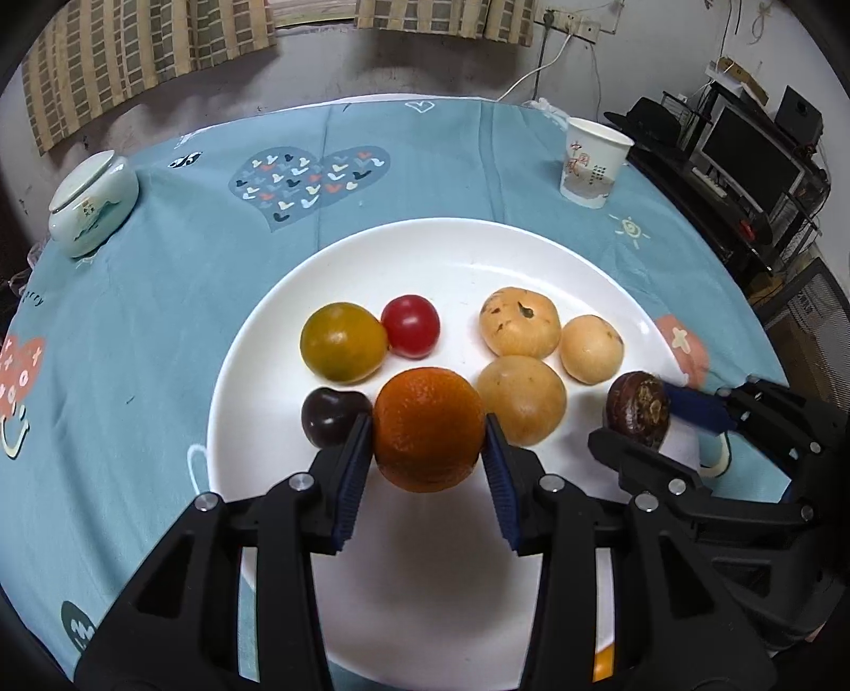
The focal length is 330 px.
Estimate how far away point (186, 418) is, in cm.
14.4
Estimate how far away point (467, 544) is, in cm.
12.7
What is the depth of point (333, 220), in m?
0.242
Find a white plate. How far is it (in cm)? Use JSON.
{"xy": [451, 249], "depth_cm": 20.0}
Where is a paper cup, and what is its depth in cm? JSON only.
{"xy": [593, 162], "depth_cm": 24.6}
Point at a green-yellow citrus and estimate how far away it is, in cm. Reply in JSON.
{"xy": [342, 348], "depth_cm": 14.1}
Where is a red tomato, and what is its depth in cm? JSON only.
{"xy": [410, 325], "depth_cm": 15.9}
